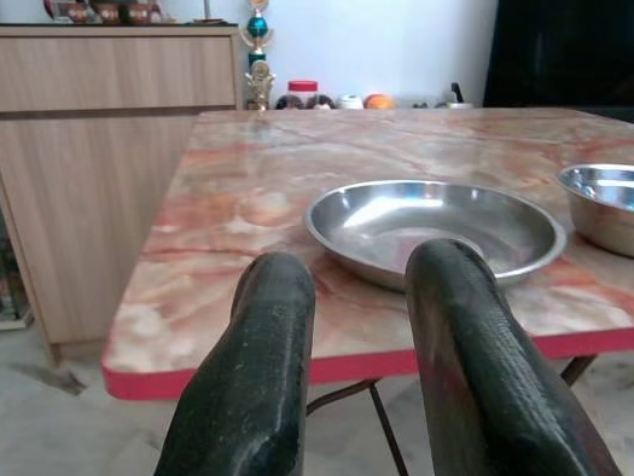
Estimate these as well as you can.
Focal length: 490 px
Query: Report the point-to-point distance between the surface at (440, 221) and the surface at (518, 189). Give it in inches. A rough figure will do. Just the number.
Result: 6
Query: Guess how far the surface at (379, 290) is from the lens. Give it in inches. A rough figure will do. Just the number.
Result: 13
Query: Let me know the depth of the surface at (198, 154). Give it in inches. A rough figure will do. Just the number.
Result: 27
